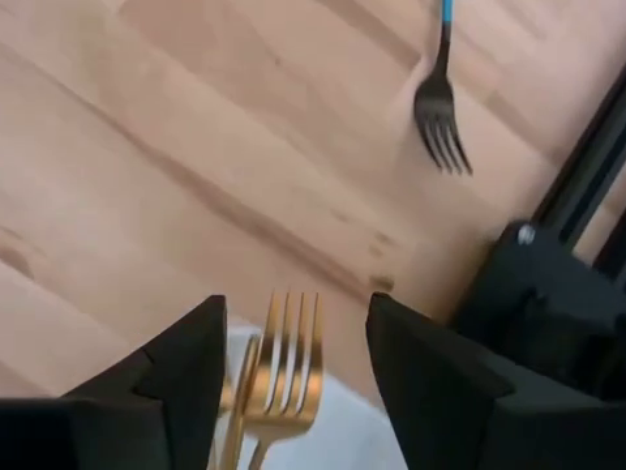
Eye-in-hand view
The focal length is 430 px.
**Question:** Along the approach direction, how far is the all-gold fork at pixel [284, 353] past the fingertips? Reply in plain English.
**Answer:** The along-axis distance from the fingertips to the all-gold fork at pixel [284, 353] works out to 3.7 cm.

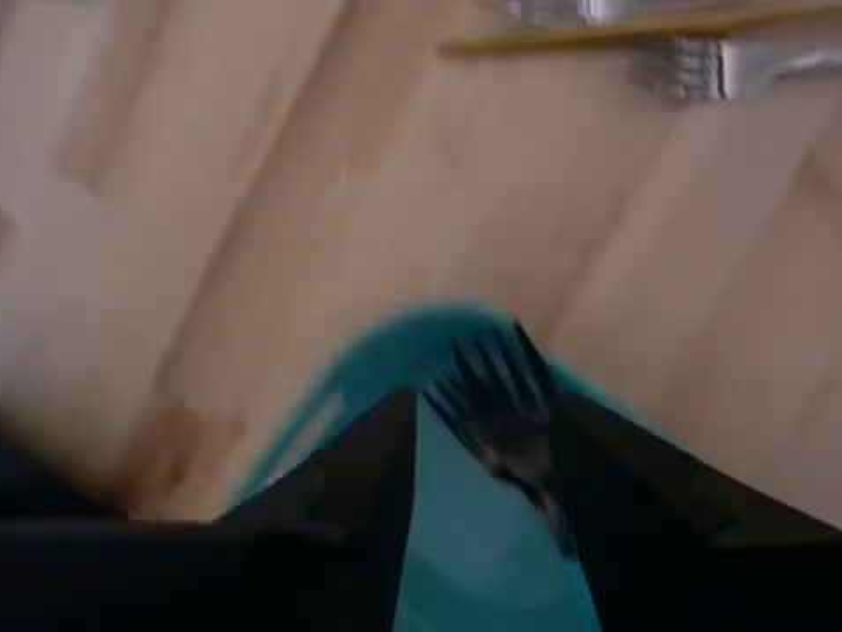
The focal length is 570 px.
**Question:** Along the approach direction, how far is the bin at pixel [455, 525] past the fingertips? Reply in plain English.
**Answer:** The along-axis distance from the fingertips to the bin at pixel [455, 525] works out to 9.2 cm.

